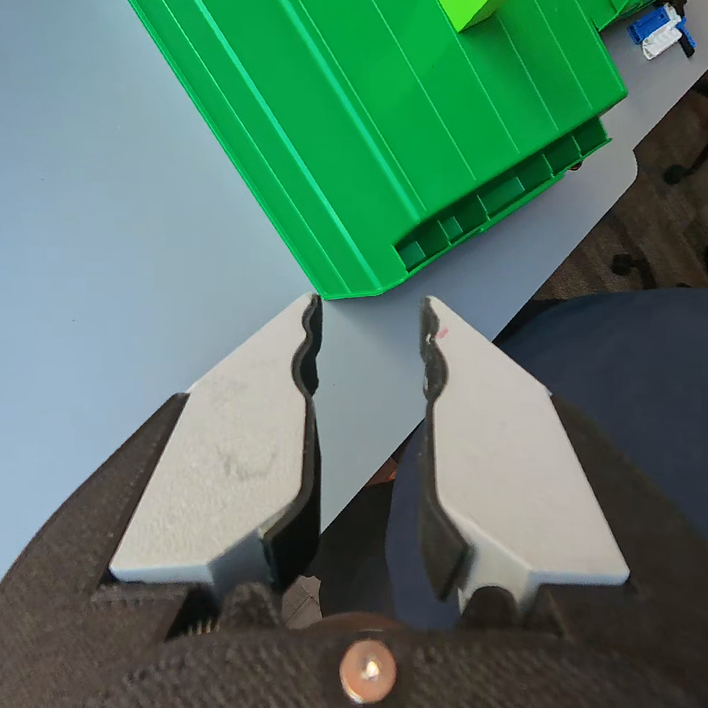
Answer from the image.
distance between the bin near (298, 28) and the surface at (247, 593) (meters):
0.212
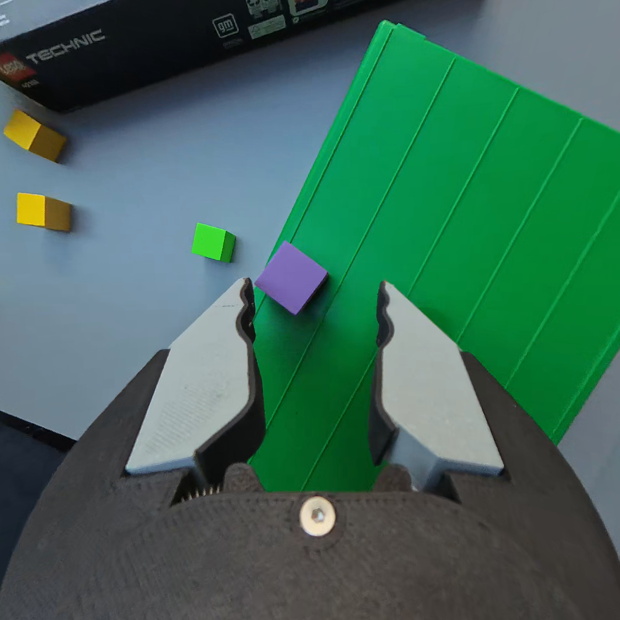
distance between the surface at (616, 91) and the green ribbed board near (498, 226) (meters):
0.210
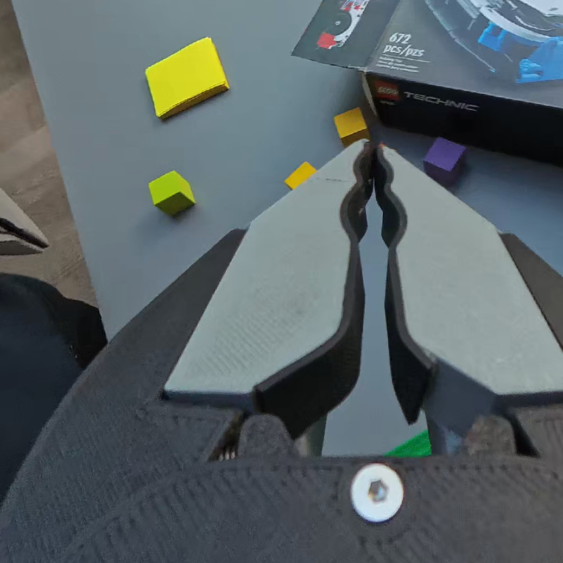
distance between the purple cube near (444, 159) and the yellow cube near (350, 125) (meters):
0.091
